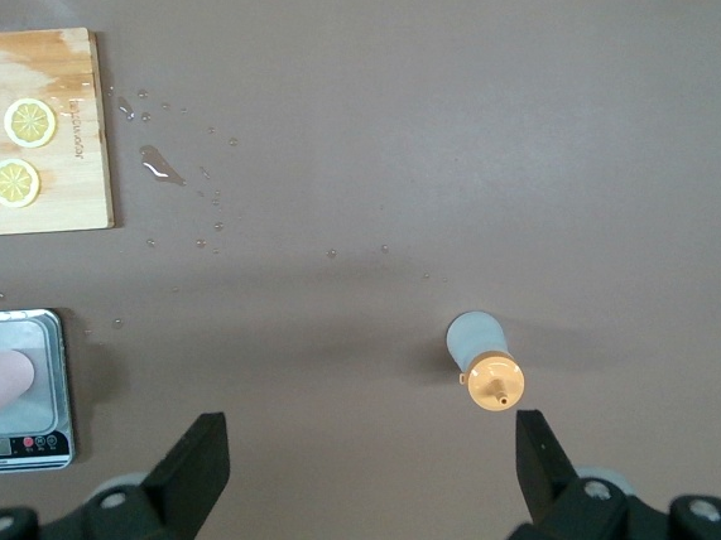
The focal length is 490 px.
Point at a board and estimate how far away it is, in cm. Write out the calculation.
Location: (47, 67)
Endpoints: (44, 30), (56, 230)
Span in the image = √((56 − 44)² + (230 − 30)²) = 200 px
Physical span ≈ 23.9 cm
Distance = focal length × physical span ÷ span in the image = 490 × 23.9 ÷ 200 = 58.6 cm
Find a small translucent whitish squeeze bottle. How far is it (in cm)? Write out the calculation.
Location: (491, 375)
Endpoints: (459, 373), (507, 350)
Span in the image = √((507 − 459)² + (373 − 350)²) = 53 px
Physical span ≈ 5.2 cm
Distance = focal length × physical span ÷ span in the image = 490 × 5.2 ÷ 53 = 48.1 cm
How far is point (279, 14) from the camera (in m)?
0.589
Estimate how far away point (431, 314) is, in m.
0.613
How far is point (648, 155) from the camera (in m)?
0.595
